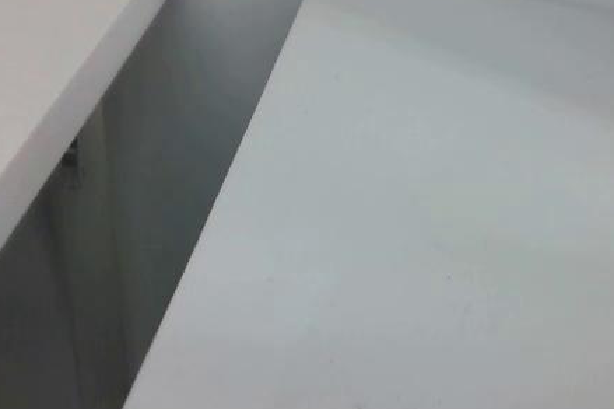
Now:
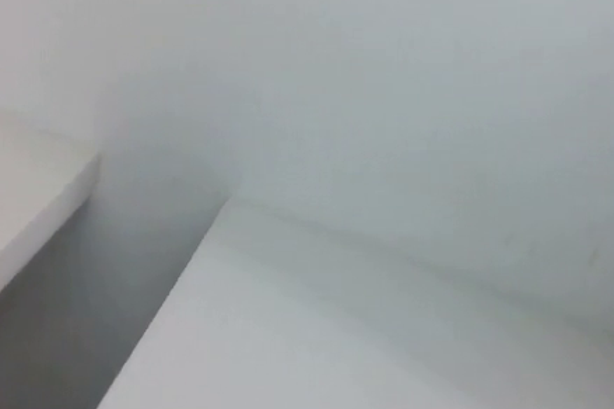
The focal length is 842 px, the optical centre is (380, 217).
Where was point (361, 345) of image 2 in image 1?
[476, 95]
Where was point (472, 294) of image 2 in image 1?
[591, 32]
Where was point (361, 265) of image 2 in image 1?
[469, 14]
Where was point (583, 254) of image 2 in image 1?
out of view
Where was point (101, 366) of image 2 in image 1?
[224, 147]
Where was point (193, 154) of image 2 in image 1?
out of view
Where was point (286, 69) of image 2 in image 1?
out of view
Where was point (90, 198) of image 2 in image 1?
out of view
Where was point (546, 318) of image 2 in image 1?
out of view
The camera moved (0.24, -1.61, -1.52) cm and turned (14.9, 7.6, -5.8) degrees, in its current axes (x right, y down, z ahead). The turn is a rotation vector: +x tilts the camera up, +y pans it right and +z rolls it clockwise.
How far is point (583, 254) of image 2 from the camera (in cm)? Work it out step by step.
In image 1: out of view, so can't triangulate
Estimated depth ≈ 62.8 cm
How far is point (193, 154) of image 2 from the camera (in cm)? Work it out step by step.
In image 1: out of view, so can't triangulate
Estimated depth ≈ 61.9 cm
